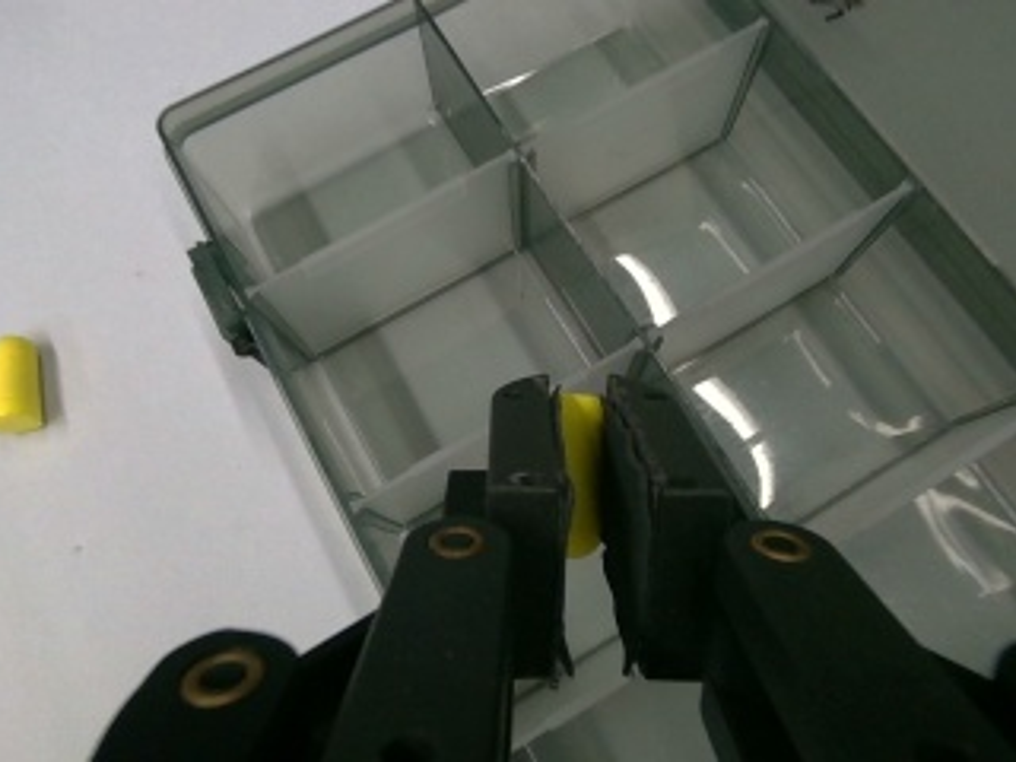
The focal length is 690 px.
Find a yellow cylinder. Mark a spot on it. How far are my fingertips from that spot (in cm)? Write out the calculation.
Where the fingertips would meet: pixel (561, 421), depth: about 11.2 cm
Yellow cylinder: pixel (11, 411), depth: about 16.6 cm
Ahead = object depth - fingertip depth = 16.6 - 11.2 = 5.4 cm
Right of the fingertips: about -12.9 cm
Down from the fingertips: about 0.1 cm
Straight-line distance = sqrt(ahead^2 + right^2 + down^2) = sqrt(5.4^2 + (-12.9)^2 + 0.1^2) = 14.0 cm
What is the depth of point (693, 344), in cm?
15.9
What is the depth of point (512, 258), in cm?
18.0
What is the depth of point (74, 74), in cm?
20.8
